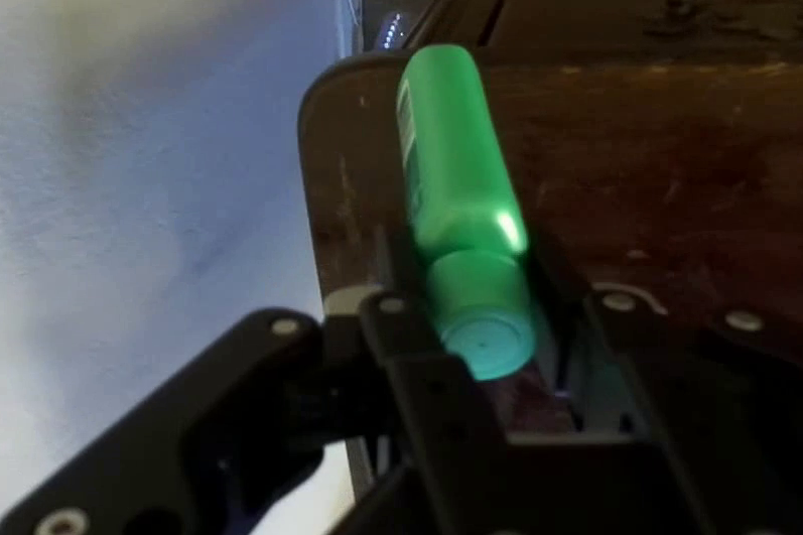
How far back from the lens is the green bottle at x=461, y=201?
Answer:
15.8 centimetres
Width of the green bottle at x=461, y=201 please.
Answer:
2.4 centimetres
